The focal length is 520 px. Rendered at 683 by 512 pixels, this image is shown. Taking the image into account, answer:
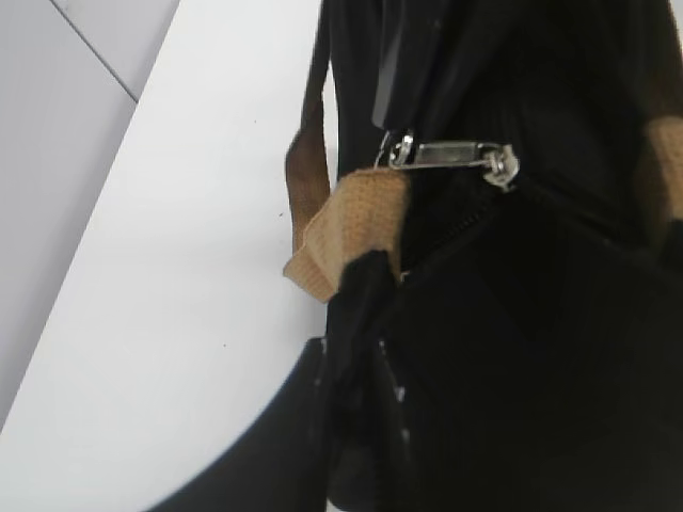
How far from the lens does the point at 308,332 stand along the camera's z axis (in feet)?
0.86

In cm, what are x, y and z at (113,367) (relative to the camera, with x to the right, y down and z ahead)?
(-12.1, 6.6, 27.6)

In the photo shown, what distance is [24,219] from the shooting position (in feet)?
1.10

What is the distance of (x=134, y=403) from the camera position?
0.26 meters

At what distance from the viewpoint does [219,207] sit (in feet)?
1.03

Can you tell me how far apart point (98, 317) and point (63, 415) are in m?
0.05

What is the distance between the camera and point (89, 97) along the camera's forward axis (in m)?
0.38

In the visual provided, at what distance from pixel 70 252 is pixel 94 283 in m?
0.03

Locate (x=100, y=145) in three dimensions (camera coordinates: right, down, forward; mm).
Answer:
(-172, -67, 371)

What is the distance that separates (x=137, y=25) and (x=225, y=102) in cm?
11.8

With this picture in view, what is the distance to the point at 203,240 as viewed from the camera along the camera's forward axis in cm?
30.4

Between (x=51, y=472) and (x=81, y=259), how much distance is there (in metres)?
0.12

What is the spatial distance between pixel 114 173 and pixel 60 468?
0.18 metres

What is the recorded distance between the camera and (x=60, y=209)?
0.34 m

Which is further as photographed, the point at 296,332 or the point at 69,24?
the point at 69,24

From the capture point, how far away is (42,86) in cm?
35.6

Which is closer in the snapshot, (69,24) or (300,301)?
(300,301)

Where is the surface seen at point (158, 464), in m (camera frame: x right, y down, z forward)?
(-0.087, 0.104, 0.246)

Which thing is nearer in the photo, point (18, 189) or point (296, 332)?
point (296, 332)

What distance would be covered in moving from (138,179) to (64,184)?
0.181 feet

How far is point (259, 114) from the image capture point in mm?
340
